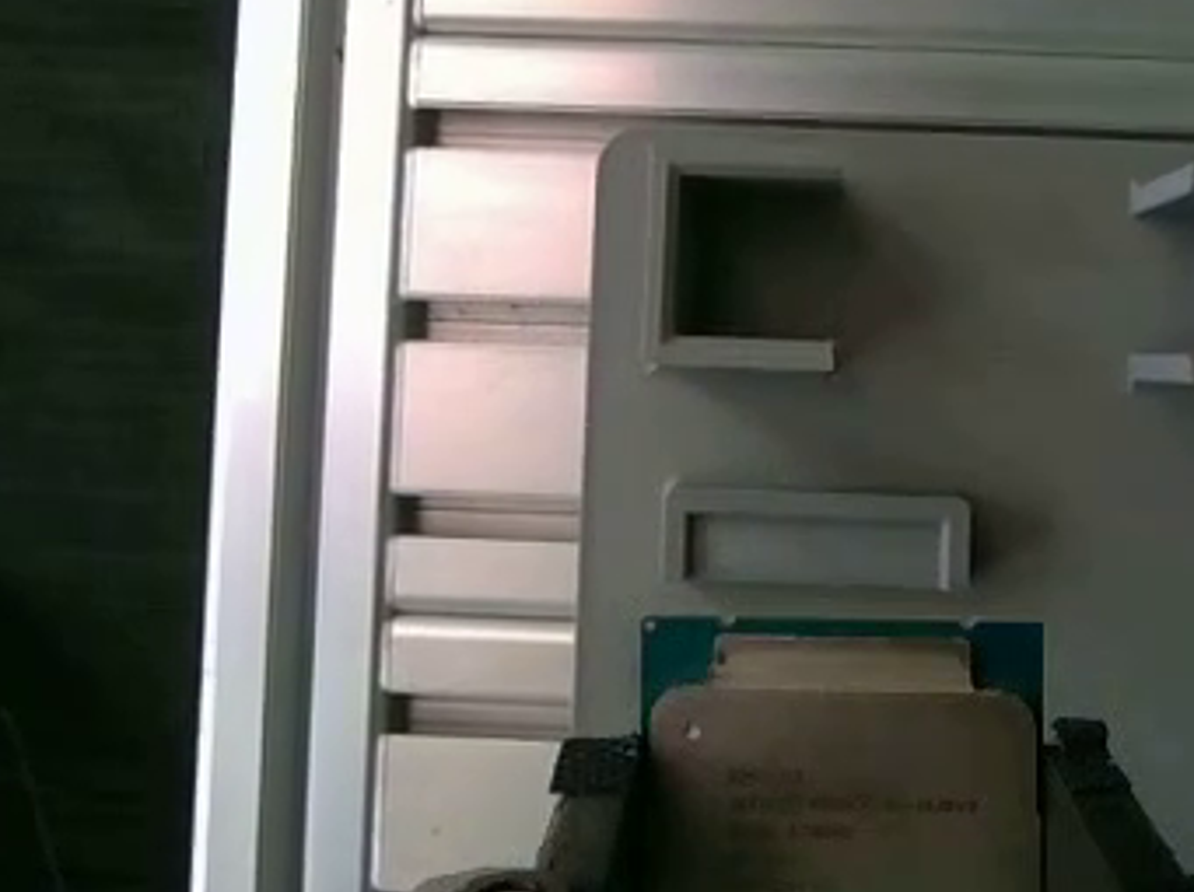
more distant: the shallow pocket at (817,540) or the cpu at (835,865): the shallow pocket
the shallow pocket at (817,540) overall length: 56mm
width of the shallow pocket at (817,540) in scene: 18mm
